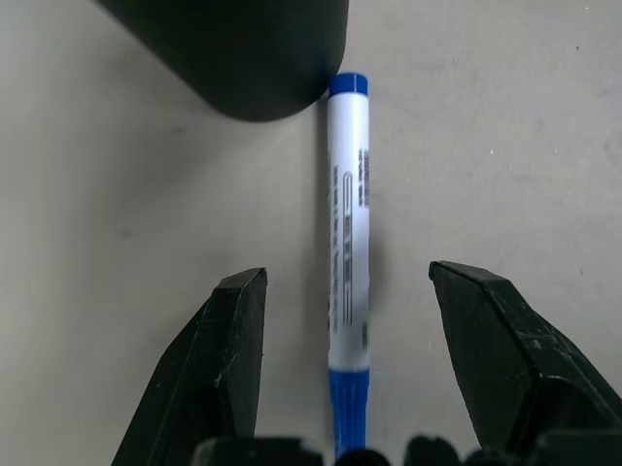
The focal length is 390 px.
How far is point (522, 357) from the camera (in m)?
0.065
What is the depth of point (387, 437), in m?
0.126
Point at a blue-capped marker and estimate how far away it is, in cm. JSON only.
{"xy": [348, 104], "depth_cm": 12.1}
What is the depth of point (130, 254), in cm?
13.4
